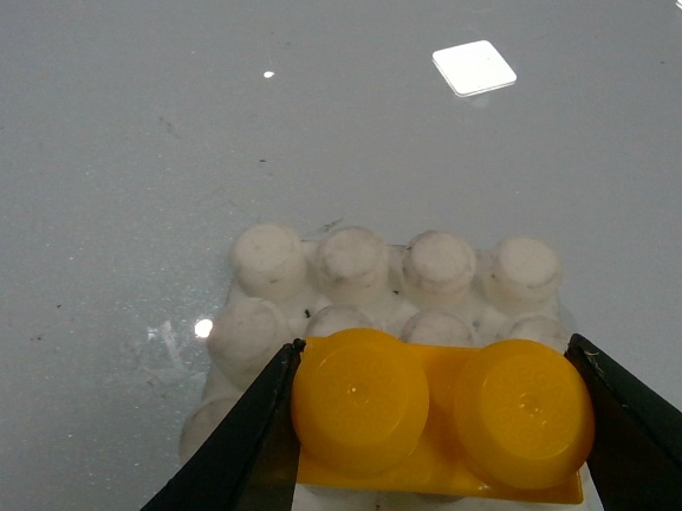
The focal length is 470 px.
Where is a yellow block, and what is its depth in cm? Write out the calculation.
Pixel: (393, 415)
Endpoints: (291, 403), (593, 425)
Span in pixels = √((593 - 291)² + (425 - 403)²) = 303 px
True span ≈ 5.4 cm
Distance from the camera = focal length · true span / span in pixels = 470 · 5.4 / 303 = 8.4 cm
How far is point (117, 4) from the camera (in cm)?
31.1
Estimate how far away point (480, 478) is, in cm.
8.9
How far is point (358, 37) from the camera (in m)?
0.294
